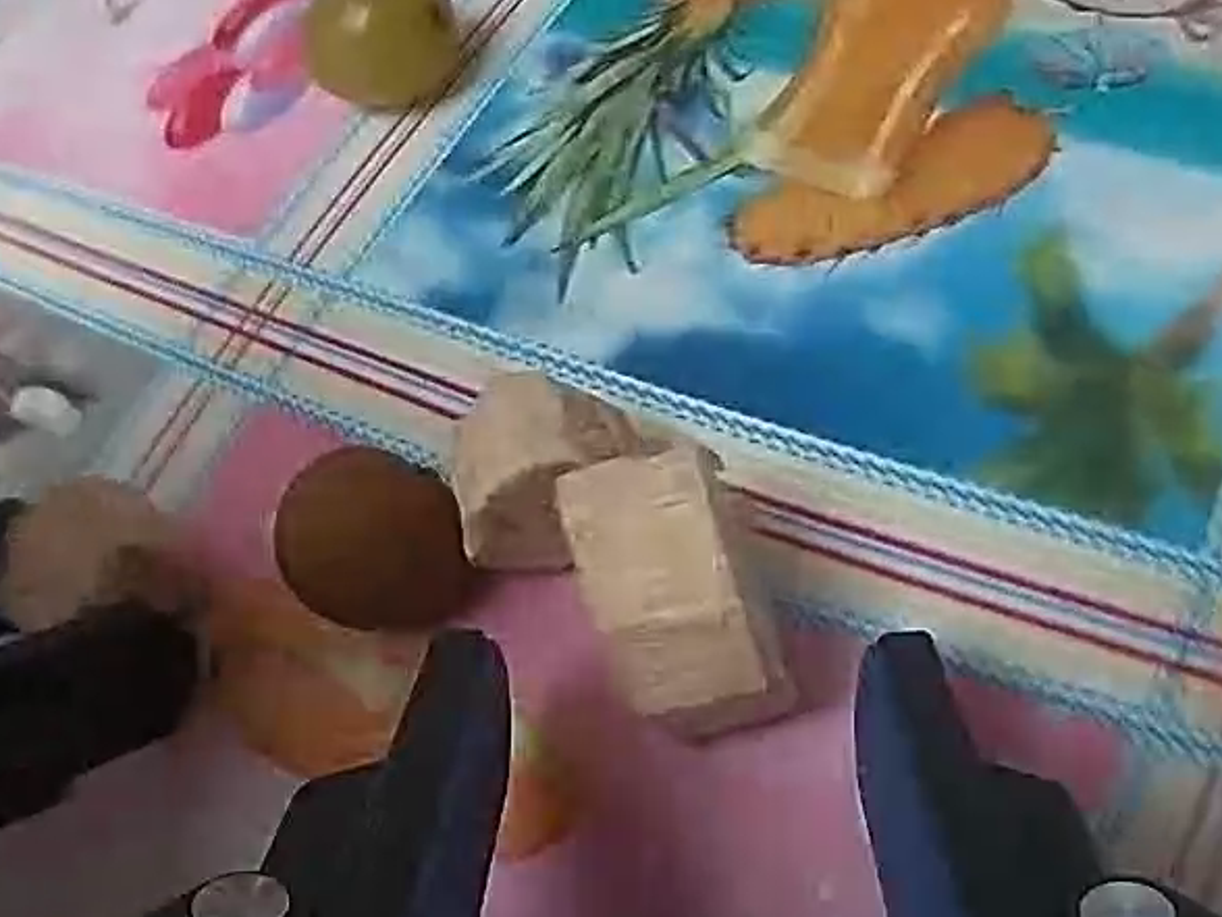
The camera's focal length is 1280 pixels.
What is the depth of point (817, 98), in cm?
18.3
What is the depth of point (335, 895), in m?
0.082
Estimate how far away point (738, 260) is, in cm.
16.9
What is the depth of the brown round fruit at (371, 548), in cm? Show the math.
Physical size ≈ 2.3 cm
Opposite edges: (336, 447), (403, 637)
Size in the image = √((403 − 336)² + (637 − 447)²) = 201 px
Depth = focal length × physical size / size in the image = 1280 × 2.3 / 201 = 14.6 cm
